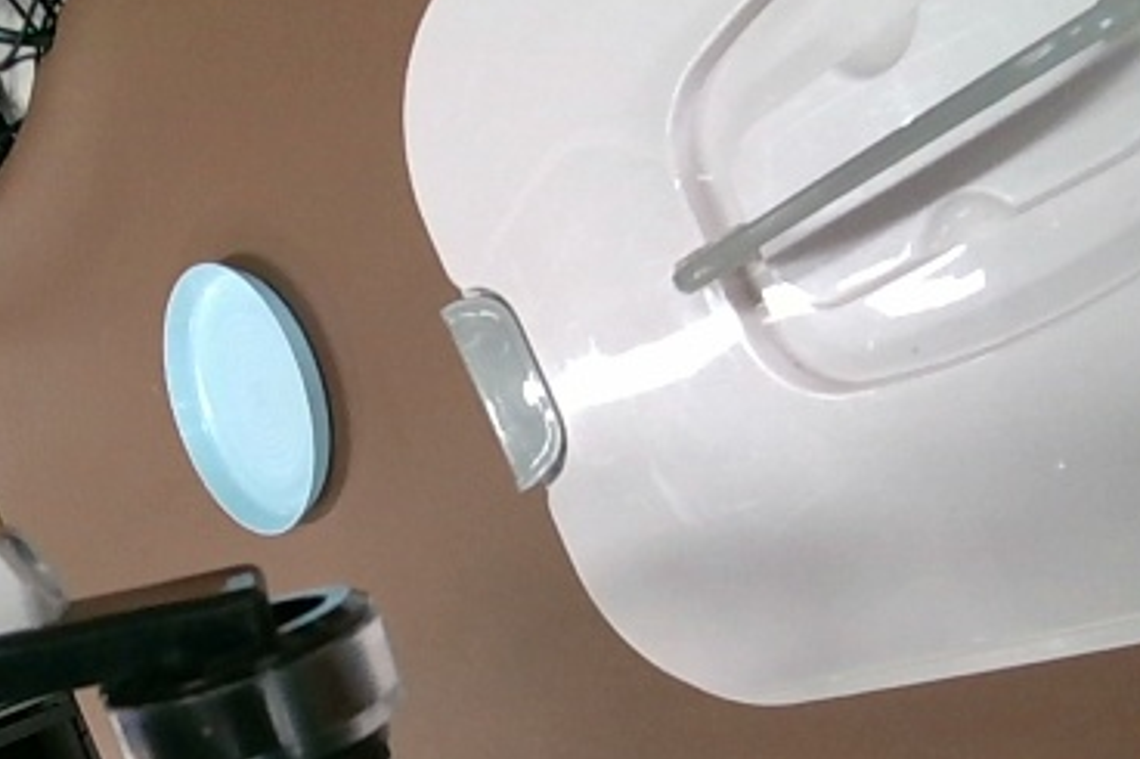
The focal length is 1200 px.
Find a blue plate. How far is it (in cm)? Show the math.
Location: (249, 404)
Edges: (210, 265), (286, 530)
Size in the image = √((286 - 210)² + (530 - 265)²) = 276 px
True size ≈ 18.2 cm
Depth = focal length · true size / size in the image = 1200 · 18.2 / 276 = 79.1 cm
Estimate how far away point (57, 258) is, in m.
1.007
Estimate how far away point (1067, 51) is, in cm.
20.7
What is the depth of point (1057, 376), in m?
0.253
